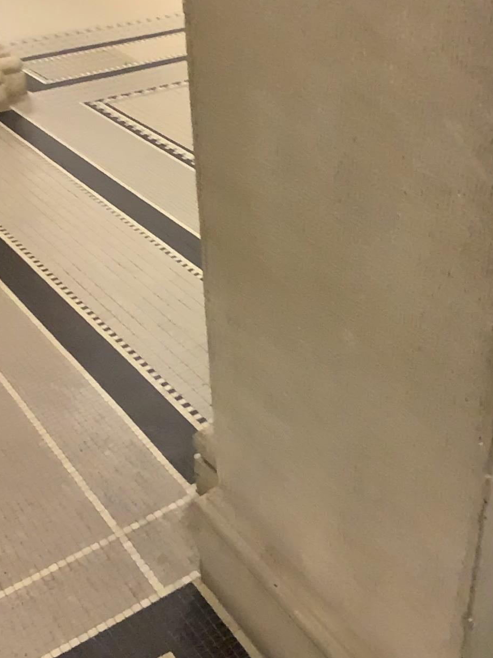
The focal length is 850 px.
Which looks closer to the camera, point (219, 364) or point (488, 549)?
point (488, 549)

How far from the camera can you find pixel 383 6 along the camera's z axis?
87 centimetres

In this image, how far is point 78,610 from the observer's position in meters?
1.83

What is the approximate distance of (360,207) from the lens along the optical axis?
1.03m

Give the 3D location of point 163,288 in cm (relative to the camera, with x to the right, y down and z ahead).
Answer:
(-28, -14, 289)

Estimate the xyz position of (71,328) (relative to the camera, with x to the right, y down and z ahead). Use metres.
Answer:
(-0.56, 0.00, 2.74)

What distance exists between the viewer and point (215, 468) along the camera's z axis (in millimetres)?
1671

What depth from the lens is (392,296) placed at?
1.04m

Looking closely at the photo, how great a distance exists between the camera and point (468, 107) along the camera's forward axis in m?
0.83

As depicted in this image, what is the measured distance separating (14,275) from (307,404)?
6.49 feet

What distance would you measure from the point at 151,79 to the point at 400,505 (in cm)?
390

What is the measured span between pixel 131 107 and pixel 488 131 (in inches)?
149

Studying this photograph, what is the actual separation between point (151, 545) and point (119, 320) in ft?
3.09

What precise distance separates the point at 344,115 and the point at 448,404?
36cm

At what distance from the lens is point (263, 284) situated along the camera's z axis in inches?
50.4

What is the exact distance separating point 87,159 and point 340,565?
2900 mm

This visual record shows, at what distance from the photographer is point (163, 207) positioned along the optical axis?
347 centimetres

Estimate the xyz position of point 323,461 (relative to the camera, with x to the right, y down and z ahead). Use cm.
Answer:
(12, 20, 132)

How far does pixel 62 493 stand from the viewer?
211cm
